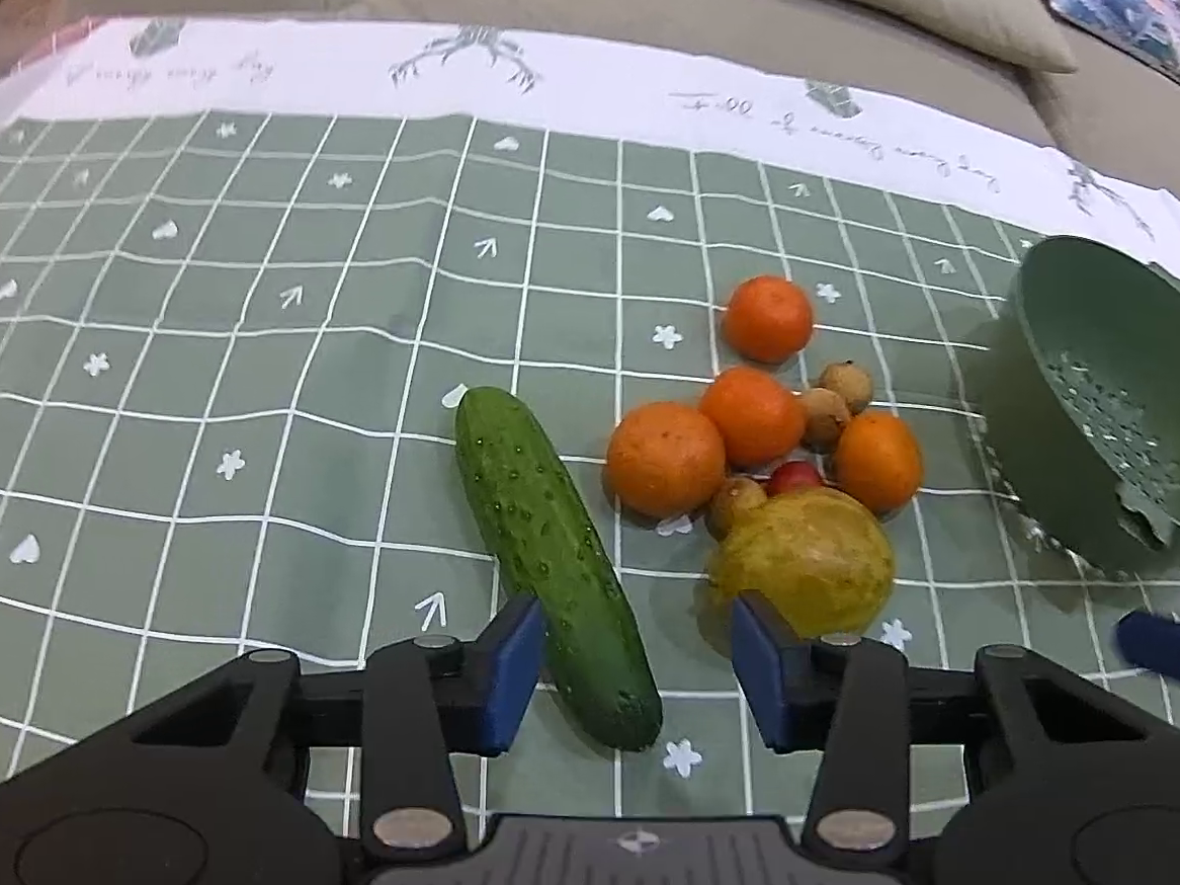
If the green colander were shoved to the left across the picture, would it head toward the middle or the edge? the middle
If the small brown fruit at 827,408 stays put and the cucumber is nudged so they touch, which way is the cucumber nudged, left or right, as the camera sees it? right
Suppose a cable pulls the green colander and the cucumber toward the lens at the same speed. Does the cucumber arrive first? yes
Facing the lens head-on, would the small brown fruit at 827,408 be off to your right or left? left
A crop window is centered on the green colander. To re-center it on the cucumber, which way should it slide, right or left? left
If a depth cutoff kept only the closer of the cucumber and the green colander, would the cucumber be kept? yes
